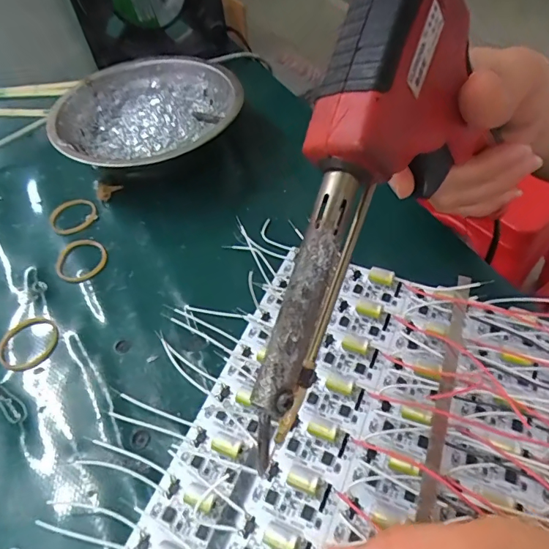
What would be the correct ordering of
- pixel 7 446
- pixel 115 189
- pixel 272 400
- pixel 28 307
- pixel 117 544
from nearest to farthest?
pixel 272 400
pixel 117 544
pixel 7 446
pixel 28 307
pixel 115 189

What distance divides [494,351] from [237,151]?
0.208 meters

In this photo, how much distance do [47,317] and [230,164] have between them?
0.152m

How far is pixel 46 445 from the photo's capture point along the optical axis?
208 mm

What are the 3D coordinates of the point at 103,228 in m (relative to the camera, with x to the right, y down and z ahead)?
(-0.110, -0.029, 0.293)

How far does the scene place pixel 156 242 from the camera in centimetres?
28.1

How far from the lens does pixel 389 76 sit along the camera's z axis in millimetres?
151

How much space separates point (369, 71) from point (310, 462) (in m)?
0.154

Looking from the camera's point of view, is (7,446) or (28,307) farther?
(28,307)

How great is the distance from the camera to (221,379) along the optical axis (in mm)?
219

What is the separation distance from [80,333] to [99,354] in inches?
0.77

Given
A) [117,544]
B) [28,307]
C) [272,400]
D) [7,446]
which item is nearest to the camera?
[272,400]

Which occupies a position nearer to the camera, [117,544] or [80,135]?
[117,544]

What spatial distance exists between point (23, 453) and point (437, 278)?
0.272 m

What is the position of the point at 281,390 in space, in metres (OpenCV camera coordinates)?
(0.002, 0.038, 0.149)

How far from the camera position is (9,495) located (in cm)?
19.6

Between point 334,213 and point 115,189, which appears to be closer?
point 334,213

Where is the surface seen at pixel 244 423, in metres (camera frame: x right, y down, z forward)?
(-0.013, 0.067, 0.204)

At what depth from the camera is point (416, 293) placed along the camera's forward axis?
9.57 inches

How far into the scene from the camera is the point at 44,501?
193mm

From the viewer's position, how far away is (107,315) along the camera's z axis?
25.0 cm

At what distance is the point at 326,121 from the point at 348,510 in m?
0.148

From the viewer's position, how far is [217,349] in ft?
0.751
